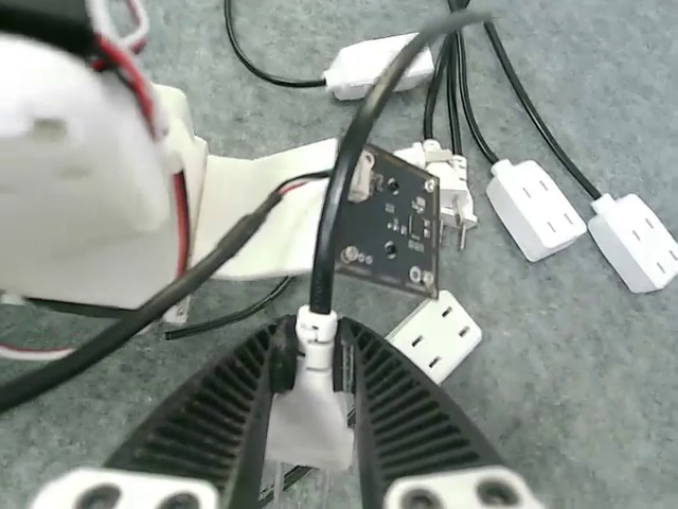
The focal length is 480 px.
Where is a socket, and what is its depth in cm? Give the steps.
Position in the image: (434, 335)
Edges: (413, 310), (462, 360)
Size in pixels = √((462 − 413)² + (360 − 310)²) = 70 px
Actual size ≈ 3.4 cm
Depth = focal length × actual size ÷ size in pixels = 480 × 3.4 ÷ 70 = 23.3 cm
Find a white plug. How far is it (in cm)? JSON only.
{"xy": [309, 417], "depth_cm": 12.4}
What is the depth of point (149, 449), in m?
0.081
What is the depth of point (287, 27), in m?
0.267
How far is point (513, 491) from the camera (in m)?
0.074
